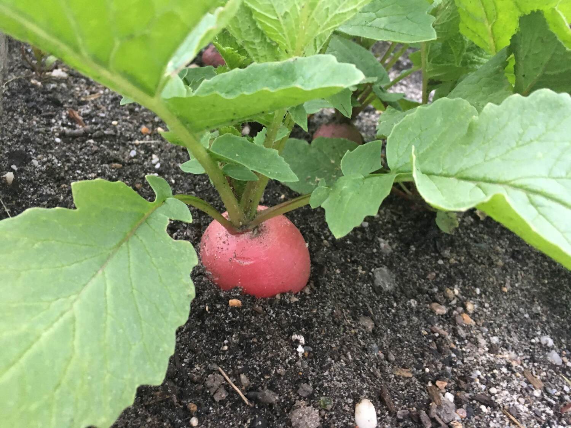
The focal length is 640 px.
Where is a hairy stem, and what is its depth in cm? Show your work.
Pixel: (208, 167)
Edges: (165, 109), (245, 222)
Apparent size = √((245 − 165)² + (222 − 109)²) = 138 px
Actual size ≈ 4.1 cm
Depth = focal length × actual size / apparent size = 640 × 4.1 / 138 = 19.0 cm
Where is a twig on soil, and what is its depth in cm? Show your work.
Pixel: (235, 387)
Edges: (218, 367), (252, 407)
Apparent size = √((252 − 218)² + (407 − 367)²) = 52 px
Actual size ≈ 1.7 cm
Depth = focal length × actual size / apparent size = 640 × 1.7 / 52 = 20.9 cm
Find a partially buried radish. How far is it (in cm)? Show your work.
Pixel: (257, 257)
Edges: (200, 252), (308, 262)
Apparent size = √((308 − 200)² + (262 − 252)²) = 108 px
Actual size ≈ 3.7 cm
Depth = focal length × actual size / apparent size = 640 × 3.7 / 108 = 21.9 cm
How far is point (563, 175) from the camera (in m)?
0.168
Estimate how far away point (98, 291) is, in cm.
16.6
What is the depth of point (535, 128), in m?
0.174
